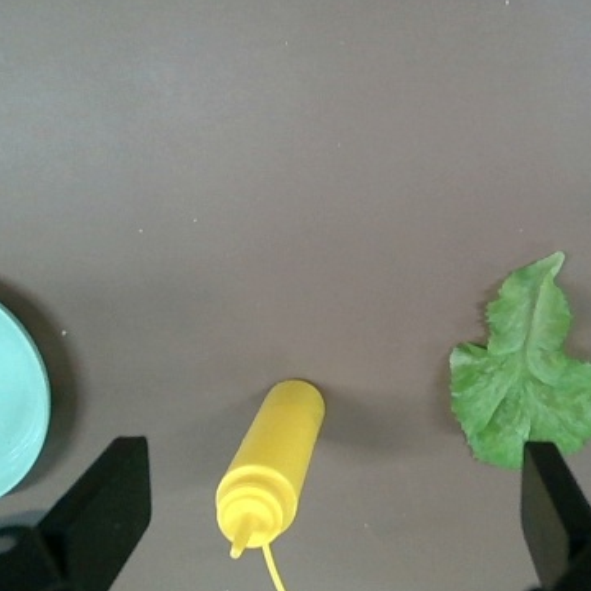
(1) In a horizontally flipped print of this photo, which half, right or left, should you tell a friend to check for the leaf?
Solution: Left
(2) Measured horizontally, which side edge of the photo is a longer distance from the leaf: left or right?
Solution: Left
